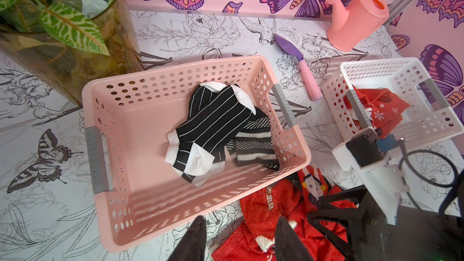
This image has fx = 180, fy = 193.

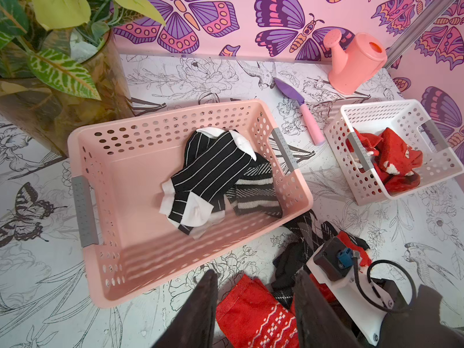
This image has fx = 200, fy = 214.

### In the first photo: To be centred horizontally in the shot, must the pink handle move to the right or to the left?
left

